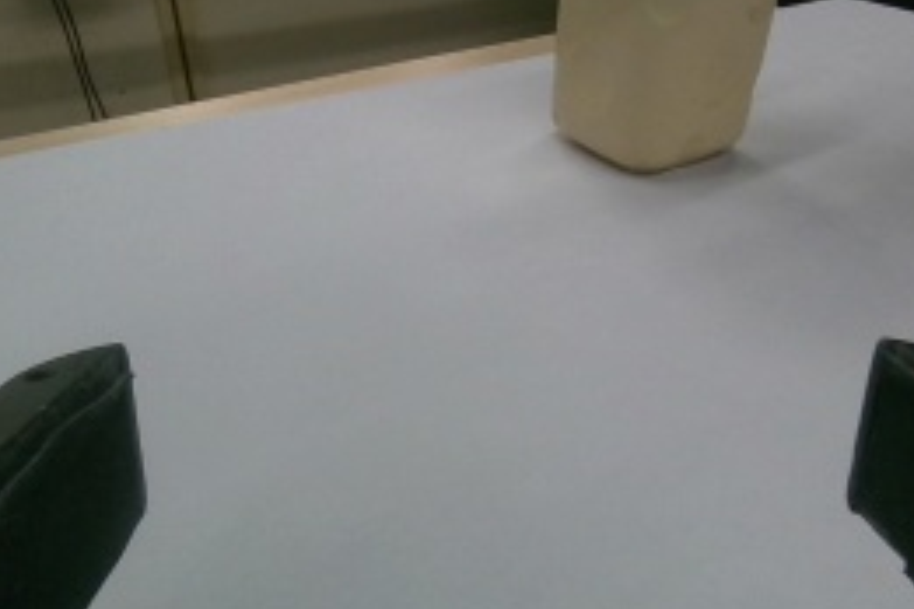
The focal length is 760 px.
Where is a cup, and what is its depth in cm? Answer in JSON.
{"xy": [670, 36], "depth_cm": 32.8}
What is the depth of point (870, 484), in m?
0.09
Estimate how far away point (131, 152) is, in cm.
40.5
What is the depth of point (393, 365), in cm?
26.0
